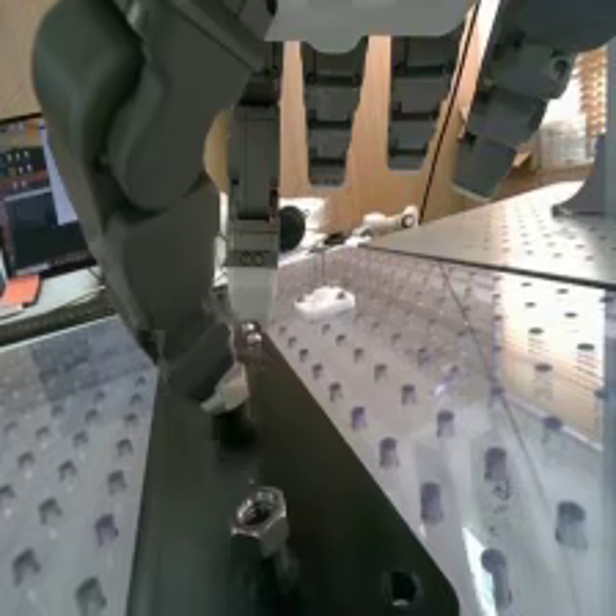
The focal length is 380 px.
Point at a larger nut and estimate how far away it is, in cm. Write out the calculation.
Position in the image: (262, 523)
Opposite edges: (242, 503), (287, 535)
Size in pixels = sqrt((287 - 242)^2 + (535 - 503)^2) = 55 px
Physical size ≈ 1.2 cm
Distance from the camera = focal length * physical size / size in pixels = 380 * 1.2 / 55 = 8.3 cm
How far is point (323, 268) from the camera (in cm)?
43.3
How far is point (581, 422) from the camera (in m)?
0.123
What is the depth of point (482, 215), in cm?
52.2
